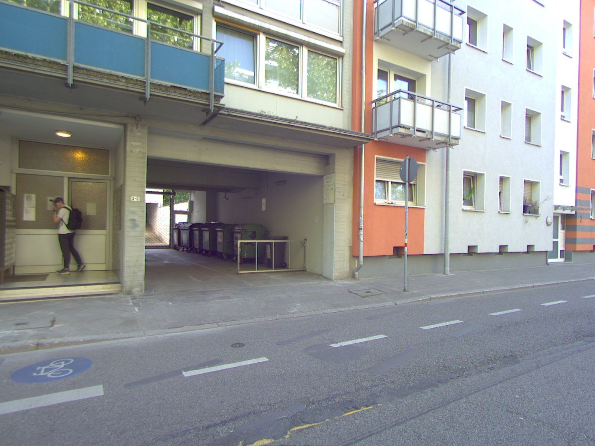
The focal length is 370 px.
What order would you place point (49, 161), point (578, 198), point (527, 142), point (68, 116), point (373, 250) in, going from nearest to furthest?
point (68, 116), point (49, 161), point (373, 250), point (527, 142), point (578, 198)

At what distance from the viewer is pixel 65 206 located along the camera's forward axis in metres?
8.44

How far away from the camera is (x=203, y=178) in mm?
13430

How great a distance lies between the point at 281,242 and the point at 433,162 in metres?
5.55

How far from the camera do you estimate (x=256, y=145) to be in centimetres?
952

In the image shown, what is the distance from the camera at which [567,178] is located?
54.9 ft

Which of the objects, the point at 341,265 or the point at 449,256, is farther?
the point at 449,256

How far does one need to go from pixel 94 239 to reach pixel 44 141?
2514 mm

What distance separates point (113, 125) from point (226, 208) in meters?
10.2

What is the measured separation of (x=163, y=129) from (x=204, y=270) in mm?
4079

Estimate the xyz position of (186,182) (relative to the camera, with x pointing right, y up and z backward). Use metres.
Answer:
(-4.25, 1.49, -13.93)

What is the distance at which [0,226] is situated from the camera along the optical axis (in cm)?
708

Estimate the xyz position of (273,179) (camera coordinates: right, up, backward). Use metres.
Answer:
(-0.87, 1.53, -13.42)

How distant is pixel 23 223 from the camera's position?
8.54 m

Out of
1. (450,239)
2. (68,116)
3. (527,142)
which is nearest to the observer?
(68,116)

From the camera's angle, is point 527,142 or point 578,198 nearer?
point 527,142

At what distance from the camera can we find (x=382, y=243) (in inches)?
427

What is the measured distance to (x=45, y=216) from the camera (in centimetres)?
874

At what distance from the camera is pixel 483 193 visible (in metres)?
13.4

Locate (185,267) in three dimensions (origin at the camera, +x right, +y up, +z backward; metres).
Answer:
(-3.43, -1.30, -11.22)

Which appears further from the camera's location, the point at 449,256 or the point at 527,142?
the point at 527,142

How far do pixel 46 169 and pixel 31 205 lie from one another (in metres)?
0.90

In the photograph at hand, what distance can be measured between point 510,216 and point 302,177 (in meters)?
8.53
